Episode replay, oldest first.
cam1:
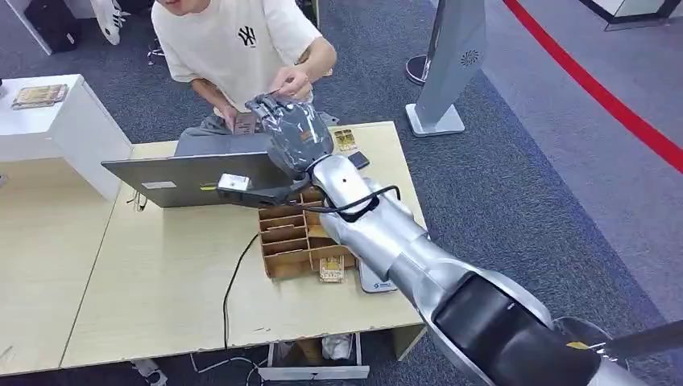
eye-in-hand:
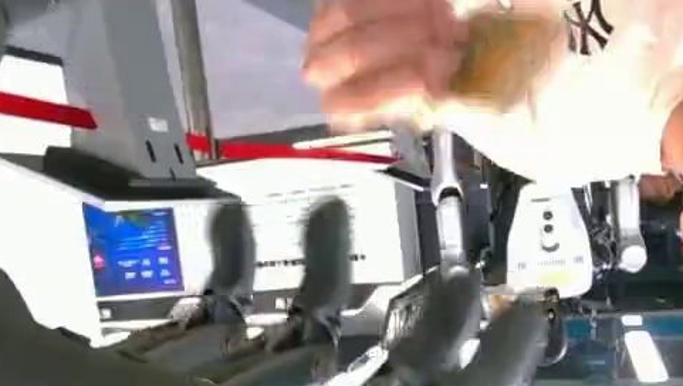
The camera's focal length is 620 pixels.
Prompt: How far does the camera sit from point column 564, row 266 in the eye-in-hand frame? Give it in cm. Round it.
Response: 184

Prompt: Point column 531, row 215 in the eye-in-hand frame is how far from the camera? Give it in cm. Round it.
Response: 185

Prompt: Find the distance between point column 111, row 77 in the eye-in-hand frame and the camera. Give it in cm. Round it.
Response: 134

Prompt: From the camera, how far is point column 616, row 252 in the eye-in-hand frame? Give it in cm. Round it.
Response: 192

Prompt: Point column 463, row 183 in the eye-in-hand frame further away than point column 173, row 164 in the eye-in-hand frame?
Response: Yes

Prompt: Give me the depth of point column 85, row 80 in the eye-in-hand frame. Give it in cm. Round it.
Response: 137

